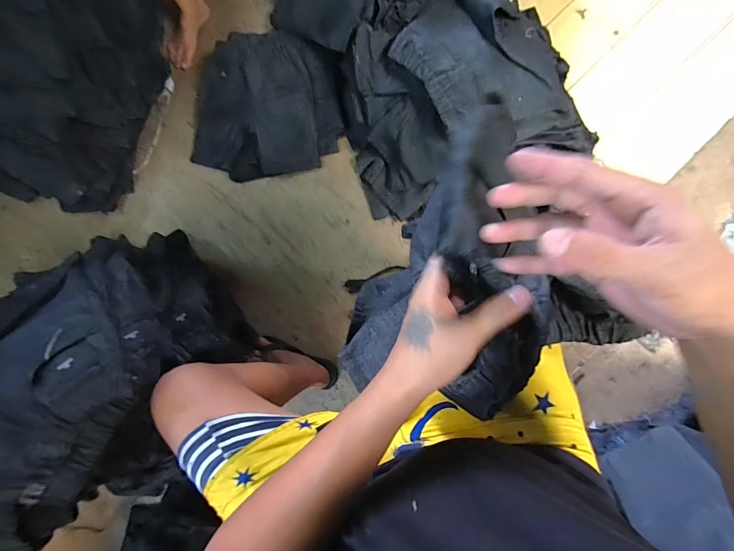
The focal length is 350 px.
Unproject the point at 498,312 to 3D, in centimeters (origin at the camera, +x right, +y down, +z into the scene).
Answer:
(10.8, 3.1, 29.0)

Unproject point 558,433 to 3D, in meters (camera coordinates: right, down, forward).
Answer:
(0.230, 0.189, 0.424)

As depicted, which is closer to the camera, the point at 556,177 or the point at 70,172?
the point at 556,177

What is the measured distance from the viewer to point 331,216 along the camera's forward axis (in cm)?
111.4

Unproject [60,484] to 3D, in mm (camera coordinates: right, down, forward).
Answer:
(-436, 298, 504)

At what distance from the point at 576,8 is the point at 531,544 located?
1528mm

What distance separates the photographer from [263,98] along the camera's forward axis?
109.1 centimetres

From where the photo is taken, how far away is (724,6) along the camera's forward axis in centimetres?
110.7

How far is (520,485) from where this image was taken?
27.7 cm

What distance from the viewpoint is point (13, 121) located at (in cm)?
94.1

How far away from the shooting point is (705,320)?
20.3cm

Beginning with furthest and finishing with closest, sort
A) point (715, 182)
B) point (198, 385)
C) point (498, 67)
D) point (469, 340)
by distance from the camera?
point (715, 182), point (498, 67), point (198, 385), point (469, 340)

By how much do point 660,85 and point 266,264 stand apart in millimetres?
1373

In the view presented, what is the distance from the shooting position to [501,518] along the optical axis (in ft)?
0.805

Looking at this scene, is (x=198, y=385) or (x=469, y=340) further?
(x=198, y=385)

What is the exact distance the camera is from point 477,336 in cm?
28.7

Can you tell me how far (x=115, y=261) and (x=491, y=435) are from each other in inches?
27.07

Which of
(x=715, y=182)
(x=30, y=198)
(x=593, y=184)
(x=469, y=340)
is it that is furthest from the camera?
(x=30, y=198)

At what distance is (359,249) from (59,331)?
2.409 feet

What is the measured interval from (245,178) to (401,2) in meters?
0.680

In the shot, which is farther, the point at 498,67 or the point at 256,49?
the point at 256,49

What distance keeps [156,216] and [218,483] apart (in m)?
0.965

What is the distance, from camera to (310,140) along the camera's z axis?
1.121 m
